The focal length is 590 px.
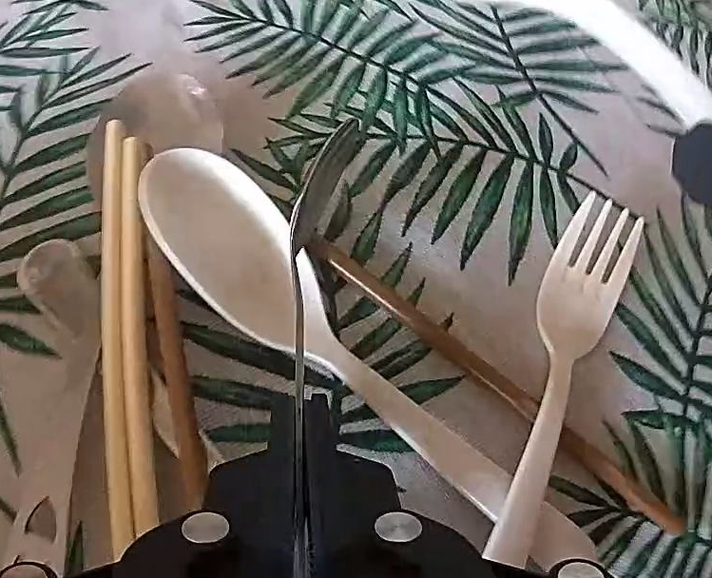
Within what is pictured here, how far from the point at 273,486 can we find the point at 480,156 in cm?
13.4

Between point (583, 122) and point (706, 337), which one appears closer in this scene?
point (706, 337)

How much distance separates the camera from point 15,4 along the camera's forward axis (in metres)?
0.203

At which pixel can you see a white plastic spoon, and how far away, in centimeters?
(223, 239), 14.6 centimeters

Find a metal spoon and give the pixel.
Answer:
[316, 210]

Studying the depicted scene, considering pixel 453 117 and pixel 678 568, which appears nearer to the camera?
pixel 678 568

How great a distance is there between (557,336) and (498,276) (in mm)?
25

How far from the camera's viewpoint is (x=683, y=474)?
145 millimetres

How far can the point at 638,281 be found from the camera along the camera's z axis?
0.173 meters

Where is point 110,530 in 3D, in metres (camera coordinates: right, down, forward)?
(-0.057, 0.058, 0.122)

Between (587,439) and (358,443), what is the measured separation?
0.063 meters

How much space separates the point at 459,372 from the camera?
15.2 cm

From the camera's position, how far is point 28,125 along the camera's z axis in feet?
0.564

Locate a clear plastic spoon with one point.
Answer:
(57, 277)

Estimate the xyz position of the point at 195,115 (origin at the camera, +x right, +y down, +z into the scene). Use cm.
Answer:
(-4.8, -5.2, 16.5)

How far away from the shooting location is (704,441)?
150 millimetres

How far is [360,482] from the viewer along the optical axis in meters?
0.093

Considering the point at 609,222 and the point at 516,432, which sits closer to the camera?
the point at 516,432

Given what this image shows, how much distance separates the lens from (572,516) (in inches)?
5.39

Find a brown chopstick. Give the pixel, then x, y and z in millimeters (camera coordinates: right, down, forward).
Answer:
[453,353], at (26, 17, 153)

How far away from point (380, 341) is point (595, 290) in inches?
2.72

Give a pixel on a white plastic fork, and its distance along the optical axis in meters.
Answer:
(577, 286), 0.168 meters
